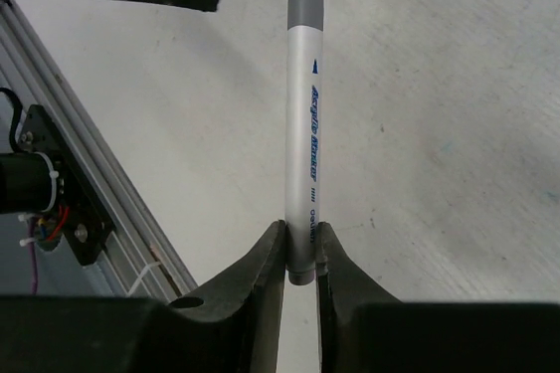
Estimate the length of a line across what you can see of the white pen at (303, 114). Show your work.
Real size ≈ 1.1 cm
Endpoints: (287, 114), (319, 115)
Size in the image = √((319 - 287)² + (115 - 114)²) = 32 px
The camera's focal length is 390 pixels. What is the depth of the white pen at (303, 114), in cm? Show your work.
Depth = focal length · real size / size in the image = 390 · 1.1 / 32 = 13.4 cm
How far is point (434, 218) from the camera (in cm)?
21.8
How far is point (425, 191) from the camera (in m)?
0.22
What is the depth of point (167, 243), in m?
0.35
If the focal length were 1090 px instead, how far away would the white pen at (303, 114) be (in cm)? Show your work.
Depth = focal length · real size / size in the image = 1090 · 1.1 / 32 = 37.5 cm
